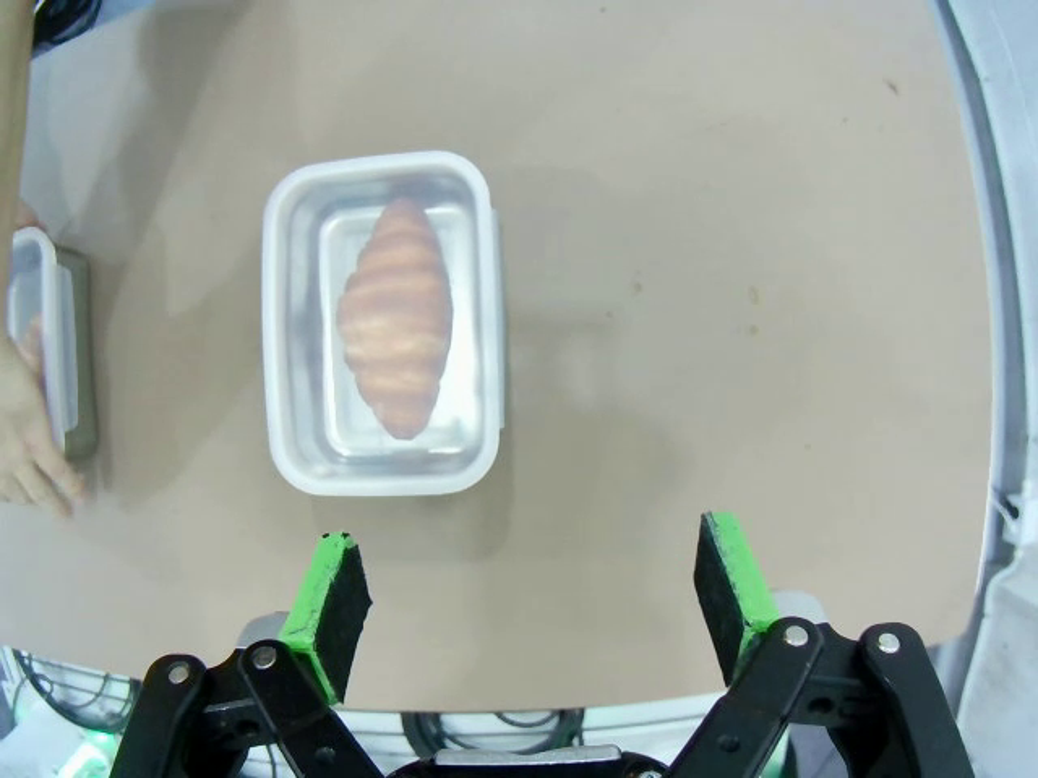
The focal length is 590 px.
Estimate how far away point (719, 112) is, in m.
0.358
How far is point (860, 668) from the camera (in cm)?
8.2
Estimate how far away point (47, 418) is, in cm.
31.3
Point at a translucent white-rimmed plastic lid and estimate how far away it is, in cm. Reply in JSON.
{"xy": [333, 444], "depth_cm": 37.1}
